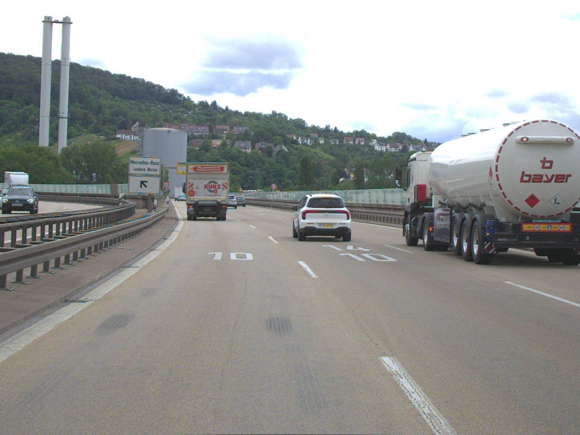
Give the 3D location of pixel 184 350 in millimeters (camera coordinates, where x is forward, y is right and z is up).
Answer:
(12673, -1075, -1347)

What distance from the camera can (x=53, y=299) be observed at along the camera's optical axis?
1750 cm

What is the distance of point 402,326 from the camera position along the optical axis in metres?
15.3

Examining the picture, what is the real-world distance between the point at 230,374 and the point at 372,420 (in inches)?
100

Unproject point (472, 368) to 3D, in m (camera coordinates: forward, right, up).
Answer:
(11.61, 1.71, -1.40)

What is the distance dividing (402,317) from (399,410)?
7393mm

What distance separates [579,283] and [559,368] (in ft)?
42.1

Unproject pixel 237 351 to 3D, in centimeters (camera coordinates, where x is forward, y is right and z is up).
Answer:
(1272, -54, -136)

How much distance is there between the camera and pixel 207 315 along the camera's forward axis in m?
16.5

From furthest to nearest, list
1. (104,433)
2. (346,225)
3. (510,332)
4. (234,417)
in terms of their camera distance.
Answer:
(346,225), (510,332), (234,417), (104,433)

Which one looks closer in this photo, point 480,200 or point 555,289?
point 555,289

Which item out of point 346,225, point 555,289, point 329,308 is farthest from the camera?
point 346,225

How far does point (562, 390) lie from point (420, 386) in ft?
3.85

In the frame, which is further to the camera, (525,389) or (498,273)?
(498,273)

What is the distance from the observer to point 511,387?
10.5m

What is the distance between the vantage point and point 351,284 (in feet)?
75.1

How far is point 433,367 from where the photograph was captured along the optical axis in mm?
11582

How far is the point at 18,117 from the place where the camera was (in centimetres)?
1600

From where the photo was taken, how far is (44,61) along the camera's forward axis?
1603 centimetres

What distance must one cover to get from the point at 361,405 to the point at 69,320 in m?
6.77

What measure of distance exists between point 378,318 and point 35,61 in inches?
218

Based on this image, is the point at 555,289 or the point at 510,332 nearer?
the point at 510,332

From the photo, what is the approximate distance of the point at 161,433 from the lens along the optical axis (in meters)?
8.18
